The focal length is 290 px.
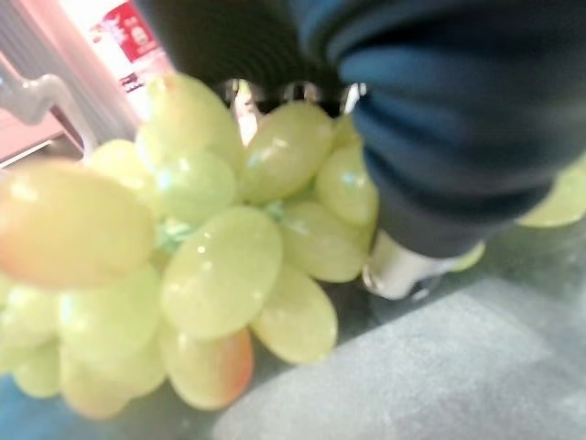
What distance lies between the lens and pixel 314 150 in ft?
0.278

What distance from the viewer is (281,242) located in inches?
3.25

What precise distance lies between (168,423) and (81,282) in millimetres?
83

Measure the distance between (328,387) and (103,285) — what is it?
7.4 centimetres

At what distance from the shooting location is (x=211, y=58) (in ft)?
0.253

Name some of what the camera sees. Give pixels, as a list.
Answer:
- grapes [221,265]

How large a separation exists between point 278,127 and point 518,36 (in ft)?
0.196

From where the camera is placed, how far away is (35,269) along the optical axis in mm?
66

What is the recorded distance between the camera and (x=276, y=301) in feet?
0.285

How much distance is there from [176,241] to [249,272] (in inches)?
1.04

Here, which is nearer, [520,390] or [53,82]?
[520,390]

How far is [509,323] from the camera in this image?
0.082 m

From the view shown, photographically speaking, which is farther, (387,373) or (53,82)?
(53,82)

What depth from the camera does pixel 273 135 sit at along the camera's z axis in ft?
0.277

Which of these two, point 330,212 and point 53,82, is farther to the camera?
point 53,82

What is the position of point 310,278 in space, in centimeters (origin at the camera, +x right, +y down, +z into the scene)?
(0.4, 1.3, 9.4)

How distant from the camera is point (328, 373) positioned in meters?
0.101

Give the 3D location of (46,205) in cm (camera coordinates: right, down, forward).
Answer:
(-5.7, -0.7, 6.5)
